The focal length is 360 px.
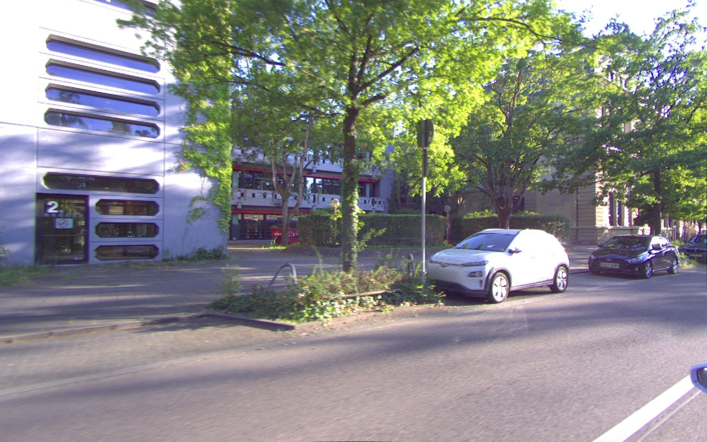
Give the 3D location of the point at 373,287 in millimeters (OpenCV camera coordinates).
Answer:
(335, 1191, 7026)

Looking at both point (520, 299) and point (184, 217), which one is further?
point (184, 217)

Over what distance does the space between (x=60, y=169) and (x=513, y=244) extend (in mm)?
13598

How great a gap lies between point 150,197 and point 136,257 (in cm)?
213

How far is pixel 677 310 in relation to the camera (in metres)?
6.76

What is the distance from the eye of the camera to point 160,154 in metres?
13.2

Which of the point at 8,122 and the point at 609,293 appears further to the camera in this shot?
the point at 8,122

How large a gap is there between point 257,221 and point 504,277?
114 feet

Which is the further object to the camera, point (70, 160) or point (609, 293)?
point (70, 160)

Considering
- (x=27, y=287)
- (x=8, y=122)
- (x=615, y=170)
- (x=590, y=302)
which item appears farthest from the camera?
(x=615, y=170)

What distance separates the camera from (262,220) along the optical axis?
38805mm

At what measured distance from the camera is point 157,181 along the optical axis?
42.9 ft

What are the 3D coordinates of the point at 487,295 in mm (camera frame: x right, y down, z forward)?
(2830, 1489, 7797)

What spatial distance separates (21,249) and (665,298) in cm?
1733

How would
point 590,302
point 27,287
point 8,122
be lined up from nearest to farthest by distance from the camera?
1. point 590,302
2. point 27,287
3. point 8,122

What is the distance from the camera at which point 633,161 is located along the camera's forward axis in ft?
47.9

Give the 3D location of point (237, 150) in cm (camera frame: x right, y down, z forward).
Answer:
(-1225, -724, 3733)

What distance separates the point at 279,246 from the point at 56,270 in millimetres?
16097

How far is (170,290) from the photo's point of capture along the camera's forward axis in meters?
8.36

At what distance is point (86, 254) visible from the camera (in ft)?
39.2

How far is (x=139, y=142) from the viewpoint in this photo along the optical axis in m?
12.8

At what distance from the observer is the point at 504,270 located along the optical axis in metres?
8.03

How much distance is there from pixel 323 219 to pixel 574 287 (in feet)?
43.1
